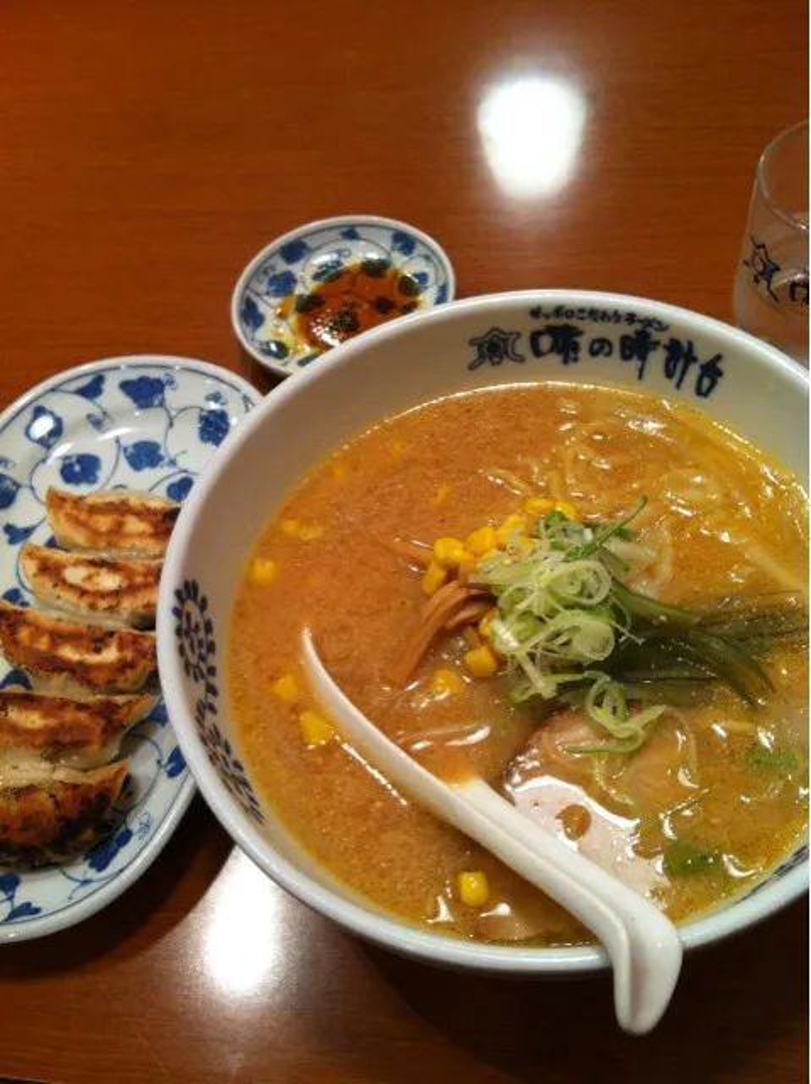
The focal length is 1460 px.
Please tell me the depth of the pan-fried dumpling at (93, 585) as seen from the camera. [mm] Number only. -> 565
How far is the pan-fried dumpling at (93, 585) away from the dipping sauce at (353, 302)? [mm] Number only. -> 171
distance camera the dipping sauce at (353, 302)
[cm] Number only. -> 63.5
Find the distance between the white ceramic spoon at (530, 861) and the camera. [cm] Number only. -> 41.5
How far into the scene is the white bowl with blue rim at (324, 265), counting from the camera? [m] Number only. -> 0.649
